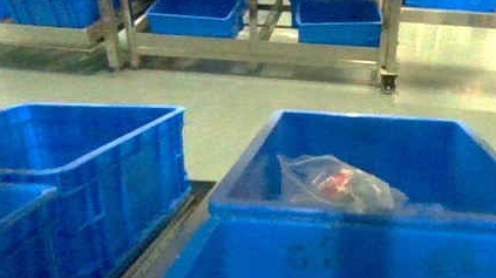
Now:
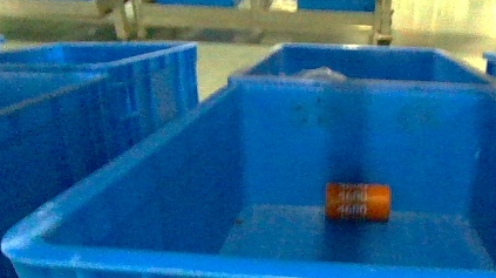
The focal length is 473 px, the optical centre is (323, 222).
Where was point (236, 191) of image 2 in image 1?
out of view
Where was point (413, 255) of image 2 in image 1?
out of view
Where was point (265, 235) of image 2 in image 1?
out of view
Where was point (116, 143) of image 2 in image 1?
[70, 265]
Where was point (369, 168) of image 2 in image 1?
out of view
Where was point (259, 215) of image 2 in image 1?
out of view
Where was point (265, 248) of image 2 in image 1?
out of view
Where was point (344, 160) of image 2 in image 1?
out of view
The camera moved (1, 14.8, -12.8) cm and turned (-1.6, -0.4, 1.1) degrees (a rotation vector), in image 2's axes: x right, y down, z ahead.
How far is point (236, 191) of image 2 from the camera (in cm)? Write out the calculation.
Match in image 1: out of view, so can't triangulate
Estimated depth ≈ 56.8 cm
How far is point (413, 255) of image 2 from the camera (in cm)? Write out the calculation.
Match in image 1: out of view, so can't triangulate
Estimated depth ≈ 52.4 cm
